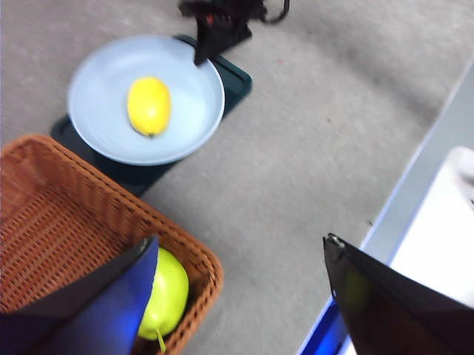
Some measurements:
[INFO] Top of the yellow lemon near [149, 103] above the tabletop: 0.055 m
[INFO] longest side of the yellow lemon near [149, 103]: 0.082 m
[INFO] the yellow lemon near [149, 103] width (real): 0.055 m
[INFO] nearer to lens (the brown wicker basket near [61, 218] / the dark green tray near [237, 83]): the brown wicker basket
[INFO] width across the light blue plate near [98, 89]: 0.210 m
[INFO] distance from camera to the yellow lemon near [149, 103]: 0.434 m
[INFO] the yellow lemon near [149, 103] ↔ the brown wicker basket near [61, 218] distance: 0.177 m
